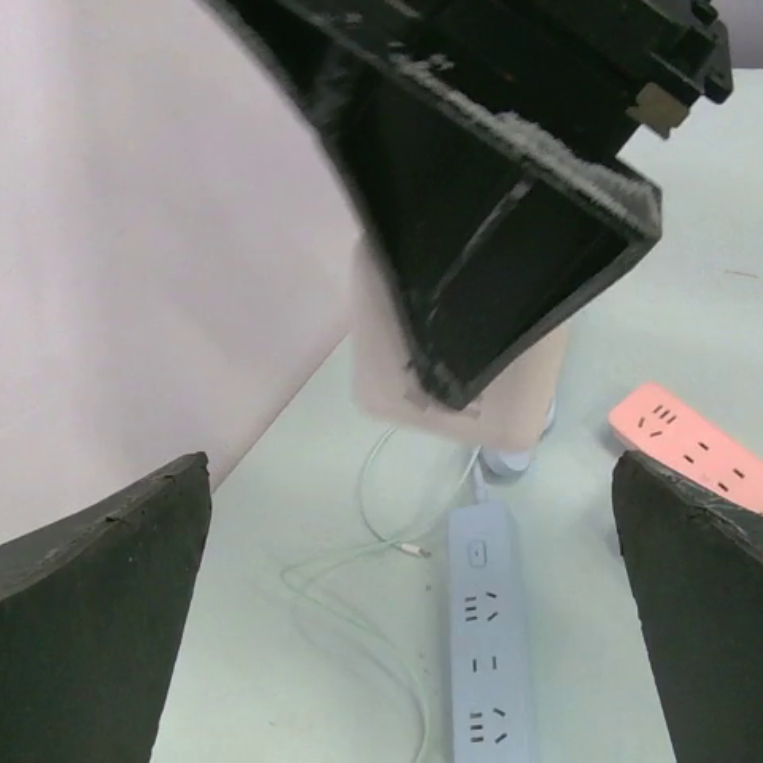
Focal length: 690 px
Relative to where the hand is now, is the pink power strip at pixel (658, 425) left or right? I'm going with right.
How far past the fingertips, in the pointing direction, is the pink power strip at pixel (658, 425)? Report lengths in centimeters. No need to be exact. Something like 19 cm.
